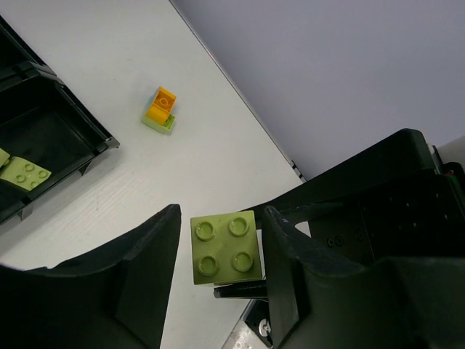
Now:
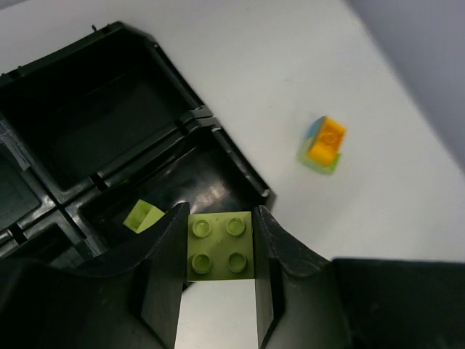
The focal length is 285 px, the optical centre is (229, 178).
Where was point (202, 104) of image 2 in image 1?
[43, 63]
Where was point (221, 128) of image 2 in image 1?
[64, 86]
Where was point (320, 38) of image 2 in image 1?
[155, 31]
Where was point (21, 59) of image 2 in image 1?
out of view
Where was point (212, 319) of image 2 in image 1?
[67, 251]
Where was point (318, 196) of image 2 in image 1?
[160, 150]
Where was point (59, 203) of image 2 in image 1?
out of view
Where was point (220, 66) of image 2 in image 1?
[63, 40]
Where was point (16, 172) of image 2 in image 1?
out of view
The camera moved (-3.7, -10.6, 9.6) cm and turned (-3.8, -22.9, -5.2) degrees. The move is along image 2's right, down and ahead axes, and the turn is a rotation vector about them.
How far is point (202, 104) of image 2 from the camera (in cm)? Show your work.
Match in image 1: (43, 63)
Lens distortion: small
Without the rotation = (43, 63) rotated by (3.8, 22.9, 5.2) degrees = (185, 49)
Parallax in y = 49 - 104 = -55 px
Pixels from centre = 49 - 178 = -129 px
Depth = (focal length × move down - pixels from centre × move ahead) / parallax = (285 × (-10.6) - (-129) × 9.6) / (-55) = (-3021 - (-1238.4)) / (-55) = -1782.6 / (-55) = 32.4 cm
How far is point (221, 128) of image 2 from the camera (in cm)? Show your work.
Match in image 1: (64, 86)
Lens distortion: small
Without the rotation = (64, 86) rotated by (3.8, 22.9, 5.2) degrees = (199, 69)
Parallax in y = 69 - 128 = -59 px
Pixels from centre = 69 - 178 = -109 px
Depth = (focal length × move down - pixels from centre × move ahead) / parallax = (285 × (-10.6) - (-109) × 9.6) / (-59) = (-3021 - (-1046.4)) / (-59) = -1974.6 / (-59) = 33.5 cm
